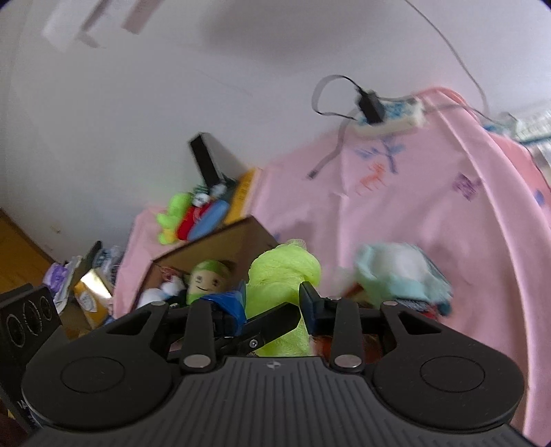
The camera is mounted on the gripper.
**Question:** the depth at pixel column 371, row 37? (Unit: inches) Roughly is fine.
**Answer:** 18 inches

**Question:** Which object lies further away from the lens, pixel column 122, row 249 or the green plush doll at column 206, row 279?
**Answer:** pixel column 122, row 249

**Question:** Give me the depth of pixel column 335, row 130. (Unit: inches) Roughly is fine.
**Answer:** 26 inches

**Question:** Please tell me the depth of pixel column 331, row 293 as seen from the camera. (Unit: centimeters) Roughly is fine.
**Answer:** 35 centimeters

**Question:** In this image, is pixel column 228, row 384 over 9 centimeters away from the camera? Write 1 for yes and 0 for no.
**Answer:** 0

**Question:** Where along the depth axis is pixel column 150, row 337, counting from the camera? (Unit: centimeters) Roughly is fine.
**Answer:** 6 centimeters

